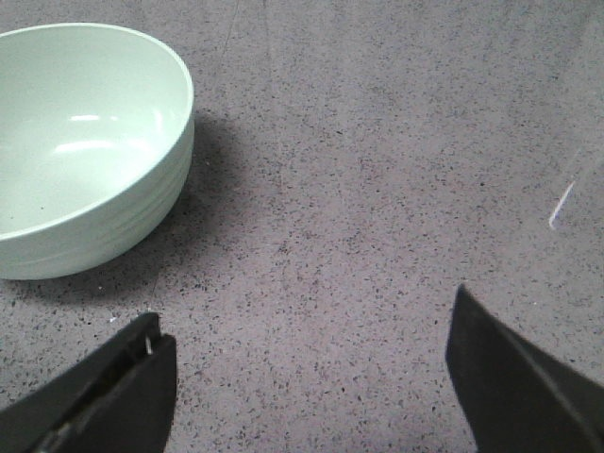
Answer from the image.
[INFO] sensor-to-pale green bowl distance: 0.374 m
